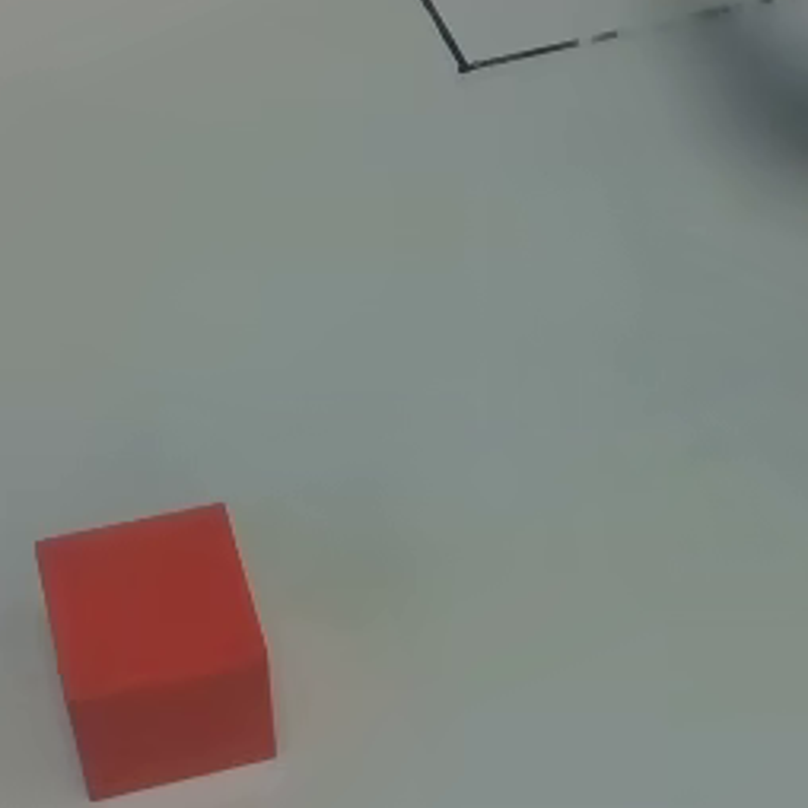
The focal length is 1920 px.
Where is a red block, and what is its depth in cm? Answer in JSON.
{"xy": [151, 599], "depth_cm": 38.6}
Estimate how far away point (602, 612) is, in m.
0.436
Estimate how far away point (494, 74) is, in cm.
54.4
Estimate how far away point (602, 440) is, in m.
0.466
